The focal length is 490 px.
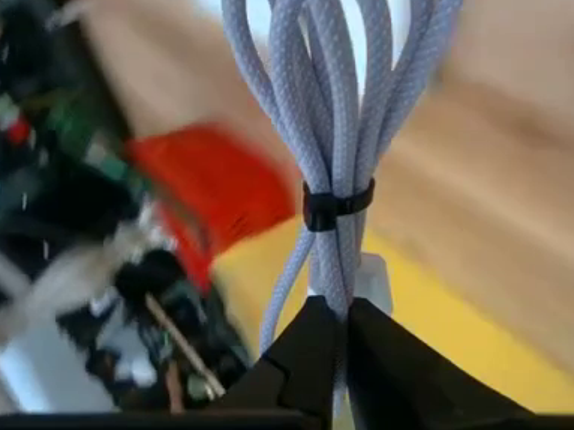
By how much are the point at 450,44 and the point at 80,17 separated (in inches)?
16.43

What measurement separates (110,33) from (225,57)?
20.0cm

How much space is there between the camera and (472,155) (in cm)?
15.5

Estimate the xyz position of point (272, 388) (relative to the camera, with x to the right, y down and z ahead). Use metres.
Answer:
(-0.002, 0.023, 0.064)

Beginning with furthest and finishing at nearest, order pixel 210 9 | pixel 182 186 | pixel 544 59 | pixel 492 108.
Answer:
1. pixel 182 186
2. pixel 210 9
3. pixel 492 108
4. pixel 544 59

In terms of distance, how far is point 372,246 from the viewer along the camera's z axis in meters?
0.247

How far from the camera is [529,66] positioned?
0.400ft

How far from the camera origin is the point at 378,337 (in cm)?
8.2

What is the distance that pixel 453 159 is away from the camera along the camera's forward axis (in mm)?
164

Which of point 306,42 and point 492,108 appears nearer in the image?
point 306,42

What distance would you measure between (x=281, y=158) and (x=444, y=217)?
0.117 m

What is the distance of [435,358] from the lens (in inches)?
2.87

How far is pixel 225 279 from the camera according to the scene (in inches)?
9.73

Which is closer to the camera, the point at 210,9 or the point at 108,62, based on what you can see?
the point at 210,9

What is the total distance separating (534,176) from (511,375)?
0.280 ft

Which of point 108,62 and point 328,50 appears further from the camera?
point 108,62

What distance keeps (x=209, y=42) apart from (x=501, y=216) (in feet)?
0.597

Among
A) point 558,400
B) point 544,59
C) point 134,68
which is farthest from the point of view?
point 134,68

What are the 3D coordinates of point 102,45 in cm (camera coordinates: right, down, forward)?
(-16.9, -15.5, 45.5)

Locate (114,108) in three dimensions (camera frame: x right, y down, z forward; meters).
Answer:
(-0.187, -0.115, 0.535)

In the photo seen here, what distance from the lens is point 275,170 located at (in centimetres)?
28.9

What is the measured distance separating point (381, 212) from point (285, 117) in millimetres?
144

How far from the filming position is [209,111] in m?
0.329
